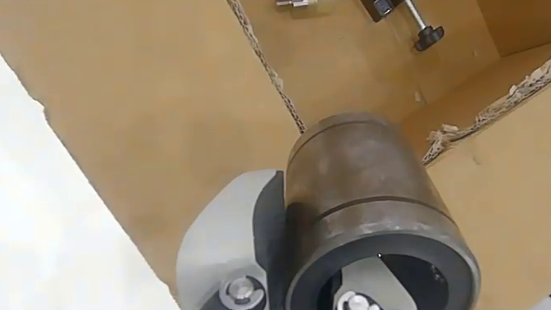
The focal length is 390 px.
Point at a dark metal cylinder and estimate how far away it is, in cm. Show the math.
Position in the image: (360, 197)
Opposite edges: (290, 237), (452, 221)
Apparent span = √((452 - 290)² + (237 - 221)²) = 163 px
Real span ≈ 4.4 cm
Distance = focal length × real span / apparent span = 390 × 4.4 / 163 = 10.5 cm
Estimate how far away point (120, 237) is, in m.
0.384
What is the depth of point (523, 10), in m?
0.399
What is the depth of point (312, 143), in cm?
14.0
